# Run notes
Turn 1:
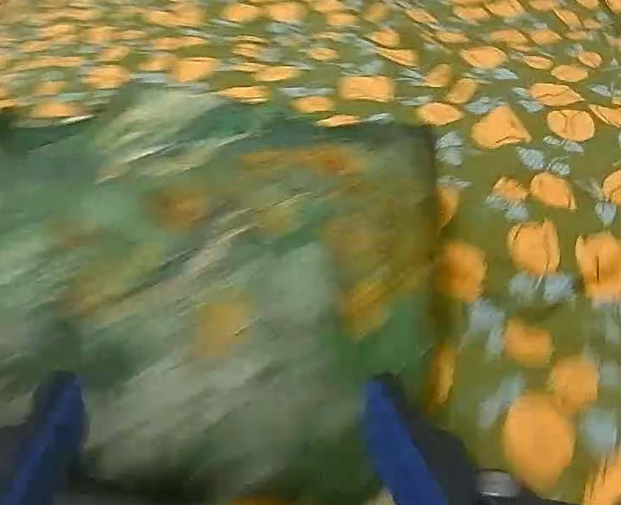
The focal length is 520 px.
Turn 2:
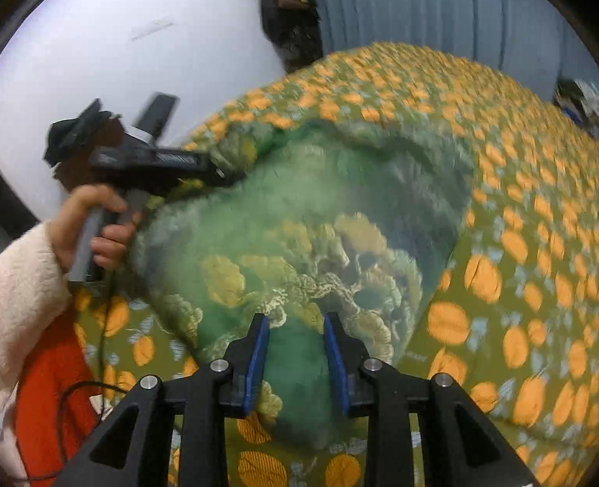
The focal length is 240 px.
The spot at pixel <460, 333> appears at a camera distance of 14.6 centimetres.
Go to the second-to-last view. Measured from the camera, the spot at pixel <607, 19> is 52.8 centimetres away.
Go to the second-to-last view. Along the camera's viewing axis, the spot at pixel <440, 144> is 36.0 centimetres out.
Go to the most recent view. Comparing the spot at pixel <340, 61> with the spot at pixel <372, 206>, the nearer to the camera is the spot at pixel <372, 206>.
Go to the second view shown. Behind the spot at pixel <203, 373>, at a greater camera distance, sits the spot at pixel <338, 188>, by 11.3 centimetres.
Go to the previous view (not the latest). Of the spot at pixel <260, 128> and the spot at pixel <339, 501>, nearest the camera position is the spot at pixel <339, 501>.
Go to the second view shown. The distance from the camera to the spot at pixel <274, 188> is 18.7 centimetres.
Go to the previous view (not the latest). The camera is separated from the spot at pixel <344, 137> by 32.5 centimetres.
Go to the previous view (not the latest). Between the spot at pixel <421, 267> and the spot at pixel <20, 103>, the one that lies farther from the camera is the spot at pixel <20, 103>.
